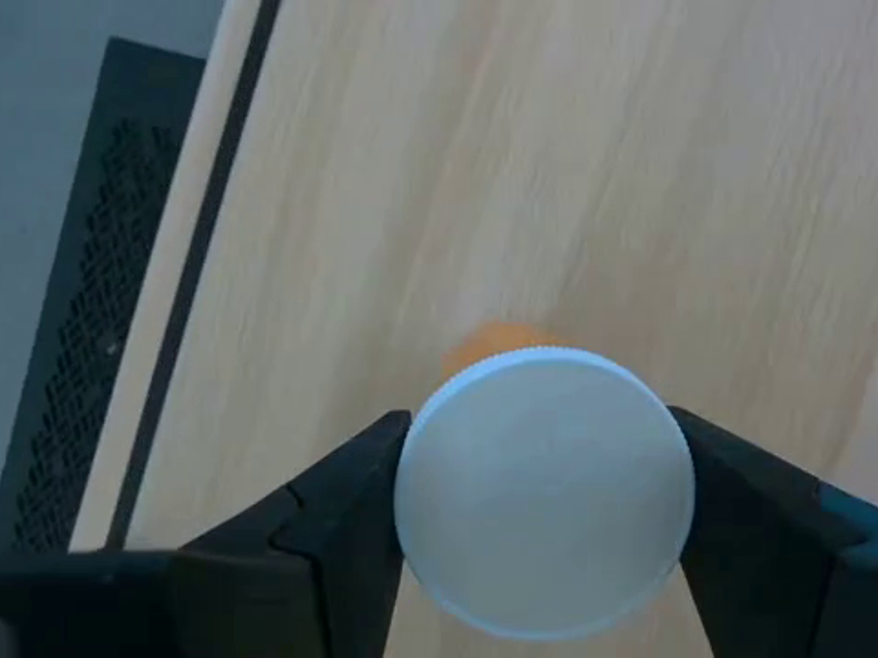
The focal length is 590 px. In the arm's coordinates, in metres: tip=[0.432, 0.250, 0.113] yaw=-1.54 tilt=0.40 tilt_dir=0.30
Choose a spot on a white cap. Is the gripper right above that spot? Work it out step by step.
White cap: at (546, 494)
Spot straight below the gripper: (530, 437)
Offset right in the image: about 0.003 m
Offset up in the image: about -0.004 m
Image right, in the arm's axes = (cos(yaw), sin(yaw)) = (cos(-1.54), sin(-1.54)) = (0.031, -1.000)
Image up, in the arm's axes = (-sin(yaw), cos(yaw)) = (1.000, 0.031)
Move = offset right * image right + offset up * image up = 0.003 * (0.031, -1.000) + (-0.004) * (1.000, 0.031) = (-0.004, -0.003) m
New position = tip + move = (0.432, 0.250) + (-0.004, -0.003) = (0.428, 0.247) m
Length of the move = sqrt((-0.004)^2 + (-0.003)^2) = 0.005 m
Lined up (within 0.02 m)? 0.005 < 0.02, so yes
